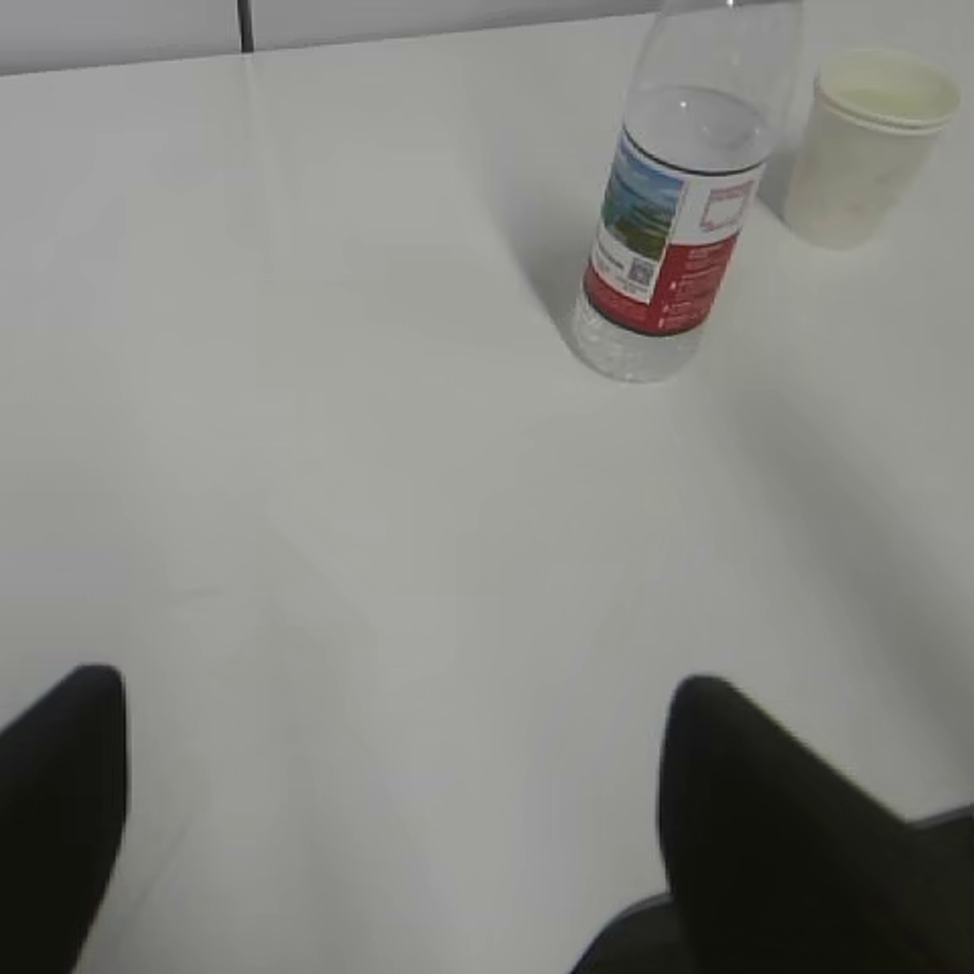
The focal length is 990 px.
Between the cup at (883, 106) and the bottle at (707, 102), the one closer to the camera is the bottle.
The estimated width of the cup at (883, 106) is 0.06 m.
